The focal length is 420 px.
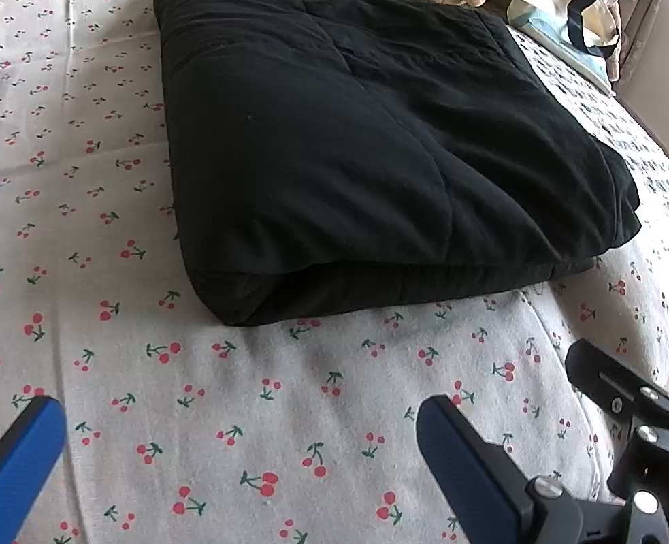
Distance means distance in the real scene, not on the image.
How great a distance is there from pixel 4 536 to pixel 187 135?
7.80 inches

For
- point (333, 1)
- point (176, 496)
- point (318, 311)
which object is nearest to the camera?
point (176, 496)

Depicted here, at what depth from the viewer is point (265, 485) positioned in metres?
0.173

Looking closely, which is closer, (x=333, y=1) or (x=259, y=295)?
(x=259, y=295)

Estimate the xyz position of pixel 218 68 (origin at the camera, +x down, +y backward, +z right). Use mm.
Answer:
(-116, -210, -60)

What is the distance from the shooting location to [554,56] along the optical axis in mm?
613

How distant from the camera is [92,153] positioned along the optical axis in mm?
251

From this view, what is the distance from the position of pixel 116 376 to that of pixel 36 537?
0.092 meters

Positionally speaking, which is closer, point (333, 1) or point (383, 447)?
point (383, 447)

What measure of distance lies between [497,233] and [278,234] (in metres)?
0.115

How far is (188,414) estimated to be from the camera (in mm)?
180

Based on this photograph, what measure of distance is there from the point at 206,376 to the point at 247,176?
3.86 inches

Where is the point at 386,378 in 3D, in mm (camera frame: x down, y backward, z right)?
(57, -221, 29)

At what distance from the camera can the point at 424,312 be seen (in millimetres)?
252

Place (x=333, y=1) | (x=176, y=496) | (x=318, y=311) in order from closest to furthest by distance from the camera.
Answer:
(x=176, y=496)
(x=318, y=311)
(x=333, y=1)

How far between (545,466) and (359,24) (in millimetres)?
337

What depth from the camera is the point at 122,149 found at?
260 mm

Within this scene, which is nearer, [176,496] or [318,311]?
[176,496]

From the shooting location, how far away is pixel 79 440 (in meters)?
0.156

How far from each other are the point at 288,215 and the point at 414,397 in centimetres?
12.2

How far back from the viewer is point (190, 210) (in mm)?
184

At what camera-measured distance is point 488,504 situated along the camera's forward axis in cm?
8.1

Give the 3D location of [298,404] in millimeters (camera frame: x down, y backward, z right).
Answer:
(65, -200, -16)
